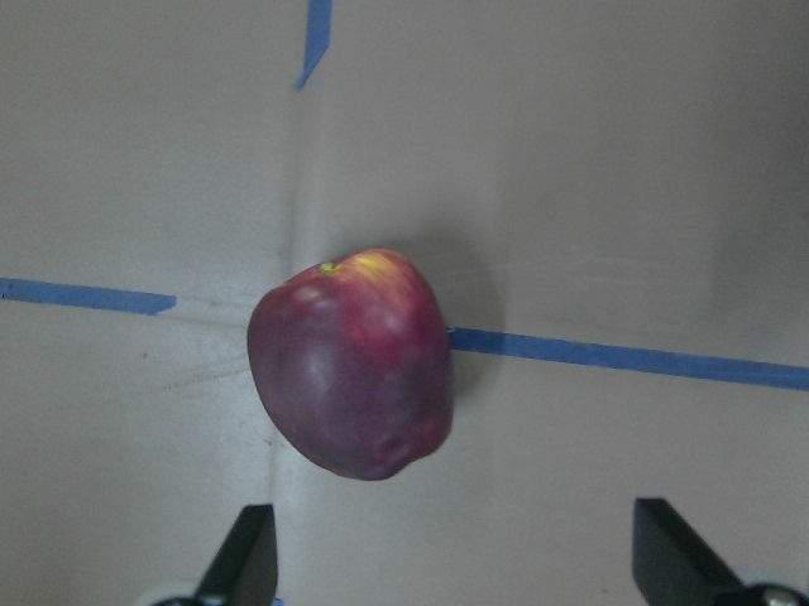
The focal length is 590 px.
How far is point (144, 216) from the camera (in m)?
0.237
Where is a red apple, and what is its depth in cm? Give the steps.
Location: (349, 346)
Edge pixels: (262, 401), (447, 339)
Span in pixels = √((447 − 262)² + (401 − 339)²) = 195 px
True span ≈ 6.7 cm
Depth = focal length × true span ÷ span in pixels = 590 × 6.7 ÷ 195 = 20.3 cm
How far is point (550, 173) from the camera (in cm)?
22.1
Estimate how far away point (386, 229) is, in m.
0.229
